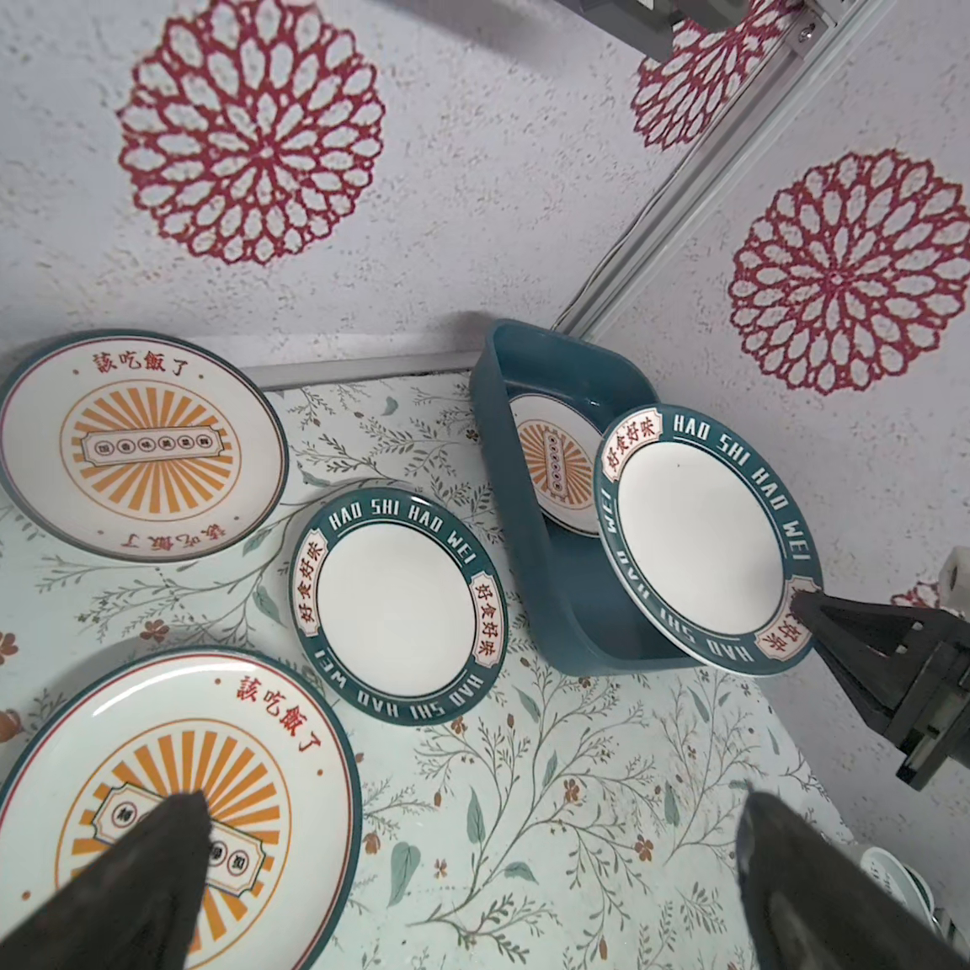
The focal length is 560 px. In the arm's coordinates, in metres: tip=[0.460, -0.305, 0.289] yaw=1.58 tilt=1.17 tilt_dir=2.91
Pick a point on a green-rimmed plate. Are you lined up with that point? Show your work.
Green-rimmed plate: pixel (698, 534)
Where the gripper would land if lowered straight down: (196, 916)
Error right in the picture: about 0.246 m
Error up in the picture: about 0.199 m
Picture right, in the arm's axes = (cos(yaw), sin(yaw)) = (cos(1.58), sin(1.58)) = (-0.009, 1.000)
Picture up, in the arm's axes = (-sin(yaw), cos(yaw)) = (-1.000, -0.009)
Move = error right * picture right + error up * picture up = 0.246 * (-0.009, 1.000) + 0.199 * (-1.000, -0.009) = (-0.201, 0.244) m
Target = tip + move = (0.460, -0.305) + (-0.201, 0.244) = (0.259, -0.061) m
Distance to move = sqrt((-0.201)^2 + 0.244^2) = 0.316 m
Lined up (within 0.02 m)? 0.316 >= 0.02, so no
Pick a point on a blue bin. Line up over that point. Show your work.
Blue bin: pixel (551, 578)
Where the gripper would land if lowered straight down: (196, 916)
Error right in the picture: about 0.201 m
Error up in the picture: about 0.209 m
Picture right, in the arm's axes = (cos(yaw), sin(yaw)) = (cos(1.58), sin(1.58)) = (-0.009, 1.000)
Picture up, in the arm's axes = (-sin(yaw), cos(yaw)) = (-1.000, -0.009)
Move = error right * picture right + error up * picture up = 0.201 * (-0.009, 1.000) + 0.209 * (-1.000, -0.009) = (-0.211, 0.199) m
Target = tip + move = (0.460, -0.305) + (-0.211, 0.199) = (0.249, -0.106) m
Distance to move = sqrt((-0.211)^2 + 0.199^2) = 0.290 m
Lined up already (within 0.02 m)? 0.290 >= 0.02, so no
